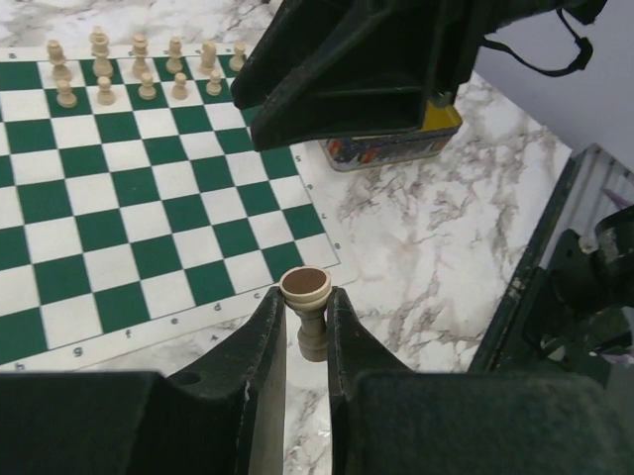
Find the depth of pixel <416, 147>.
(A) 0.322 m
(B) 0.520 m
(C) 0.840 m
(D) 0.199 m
B
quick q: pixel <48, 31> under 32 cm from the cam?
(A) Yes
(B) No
B
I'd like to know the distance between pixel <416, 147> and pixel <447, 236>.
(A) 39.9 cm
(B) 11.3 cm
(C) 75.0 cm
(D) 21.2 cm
B
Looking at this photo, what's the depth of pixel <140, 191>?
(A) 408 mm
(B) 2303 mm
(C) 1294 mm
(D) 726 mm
A
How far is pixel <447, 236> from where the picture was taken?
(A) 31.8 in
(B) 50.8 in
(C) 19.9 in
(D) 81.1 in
C
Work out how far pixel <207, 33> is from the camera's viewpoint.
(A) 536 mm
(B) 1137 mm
A
